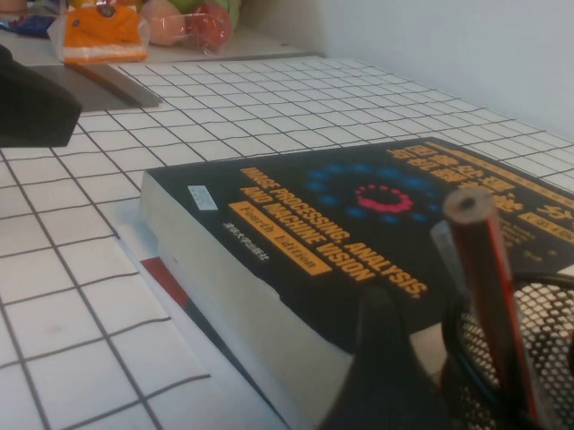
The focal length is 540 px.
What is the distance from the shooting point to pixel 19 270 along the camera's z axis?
30.9 centimetres

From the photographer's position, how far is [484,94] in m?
0.793

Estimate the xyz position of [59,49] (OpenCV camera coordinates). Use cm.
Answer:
(-28.6, -22.4, 71.1)

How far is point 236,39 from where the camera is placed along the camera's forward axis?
1.062 meters

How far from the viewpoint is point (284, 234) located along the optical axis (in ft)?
0.894

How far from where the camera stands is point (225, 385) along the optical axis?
0.251 m

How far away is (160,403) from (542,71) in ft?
2.250

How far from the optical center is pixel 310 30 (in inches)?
41.90

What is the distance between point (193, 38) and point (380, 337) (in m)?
0.913

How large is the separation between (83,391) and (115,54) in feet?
2.003

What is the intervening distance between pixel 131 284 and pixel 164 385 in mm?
81

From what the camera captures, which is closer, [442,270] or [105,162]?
[442,270]

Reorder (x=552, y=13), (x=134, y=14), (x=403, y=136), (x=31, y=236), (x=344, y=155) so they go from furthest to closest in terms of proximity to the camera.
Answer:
(x=134, y=14)
(x=552, y=13)
(x=403, y=136)
(x=344, y=155)
(x=31, y=236)

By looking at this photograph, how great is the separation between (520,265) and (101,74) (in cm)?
57.2

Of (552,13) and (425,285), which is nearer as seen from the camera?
(425,285)

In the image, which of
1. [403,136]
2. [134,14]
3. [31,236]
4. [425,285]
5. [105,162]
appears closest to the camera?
[425,285]

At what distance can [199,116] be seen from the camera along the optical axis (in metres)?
0.592

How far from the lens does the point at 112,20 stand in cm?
75.3

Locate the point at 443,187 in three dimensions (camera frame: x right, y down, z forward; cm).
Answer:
(10.7, -2.2, 35.6)

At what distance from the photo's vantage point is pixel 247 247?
0.840 ft

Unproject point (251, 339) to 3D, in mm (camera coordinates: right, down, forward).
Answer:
(-13, 53, 244)

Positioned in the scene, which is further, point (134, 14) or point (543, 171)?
point (134, 14)

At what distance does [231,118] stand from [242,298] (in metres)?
0.387
